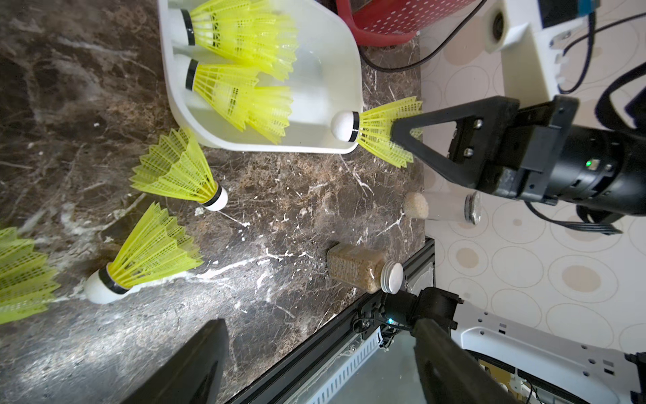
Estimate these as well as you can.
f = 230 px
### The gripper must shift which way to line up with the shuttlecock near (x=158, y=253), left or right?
Should be left.

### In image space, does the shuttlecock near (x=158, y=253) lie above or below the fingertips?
In the photo, the shuttlecock near (x=158, y=253) is above the fingertips.

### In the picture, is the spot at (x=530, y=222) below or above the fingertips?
In the picture, the spot at (x=530, y=222) is above the fingertips.

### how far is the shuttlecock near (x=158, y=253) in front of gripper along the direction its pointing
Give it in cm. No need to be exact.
Approximately 8 centimeters.

